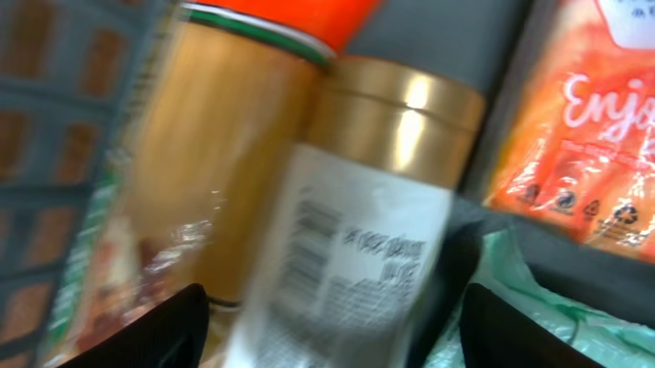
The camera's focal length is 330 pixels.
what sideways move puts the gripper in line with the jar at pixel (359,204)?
0.8 cm right
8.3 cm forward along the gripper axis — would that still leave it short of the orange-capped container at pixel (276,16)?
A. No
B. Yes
A.
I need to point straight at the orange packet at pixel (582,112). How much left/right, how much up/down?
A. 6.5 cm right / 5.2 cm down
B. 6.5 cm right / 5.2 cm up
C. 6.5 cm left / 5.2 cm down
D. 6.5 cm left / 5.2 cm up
B.
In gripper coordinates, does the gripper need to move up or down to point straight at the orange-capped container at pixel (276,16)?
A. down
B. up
B.
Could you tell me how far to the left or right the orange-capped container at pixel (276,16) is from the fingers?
1.4 cm left
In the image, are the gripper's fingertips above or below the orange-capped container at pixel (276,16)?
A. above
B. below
B.
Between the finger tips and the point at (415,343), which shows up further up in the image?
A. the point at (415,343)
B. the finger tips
B.
